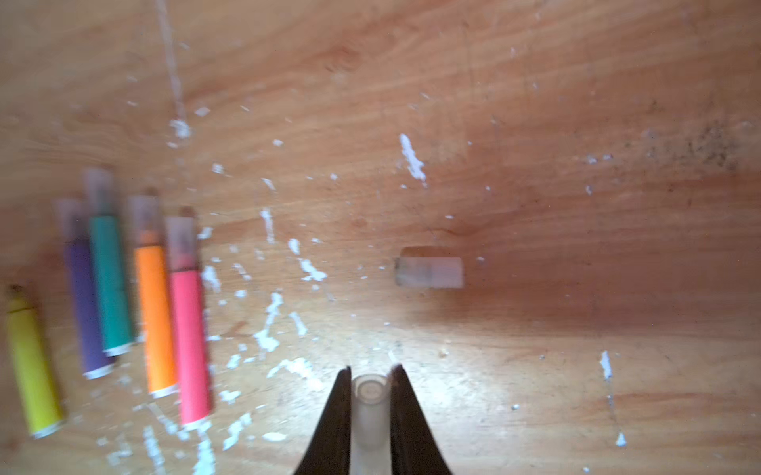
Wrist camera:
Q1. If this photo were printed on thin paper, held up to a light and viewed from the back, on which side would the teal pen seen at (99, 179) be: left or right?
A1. right

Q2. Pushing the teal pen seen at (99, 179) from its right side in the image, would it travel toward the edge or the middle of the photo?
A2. the edge

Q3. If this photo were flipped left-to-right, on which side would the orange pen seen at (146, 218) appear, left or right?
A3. right

